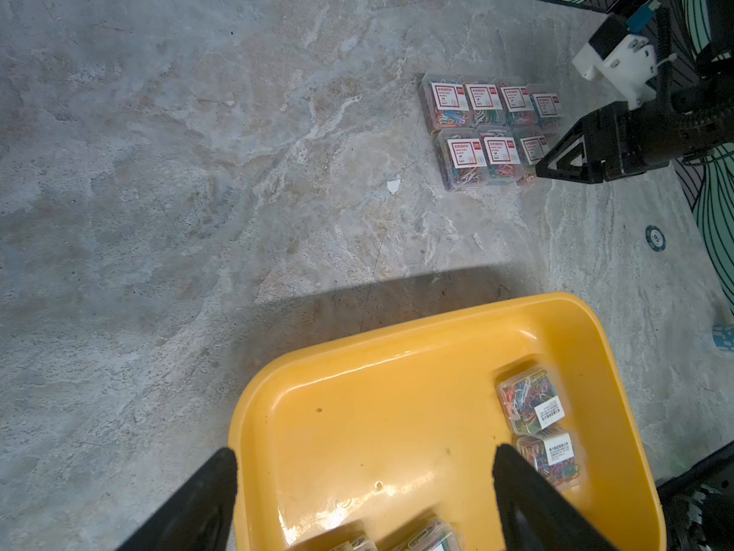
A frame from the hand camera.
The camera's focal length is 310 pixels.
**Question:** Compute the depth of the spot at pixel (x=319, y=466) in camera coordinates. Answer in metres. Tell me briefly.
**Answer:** 0.261 m or so.

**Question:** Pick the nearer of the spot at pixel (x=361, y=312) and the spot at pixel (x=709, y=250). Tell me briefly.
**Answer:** It looks like the spot at pixel (x=361, y=312) is nearer.

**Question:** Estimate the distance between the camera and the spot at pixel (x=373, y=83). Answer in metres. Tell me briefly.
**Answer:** The depth is 0.378 m.

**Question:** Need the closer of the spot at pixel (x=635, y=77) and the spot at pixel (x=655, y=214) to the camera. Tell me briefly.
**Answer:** The spot at pixel (x=635, y=77), I think.

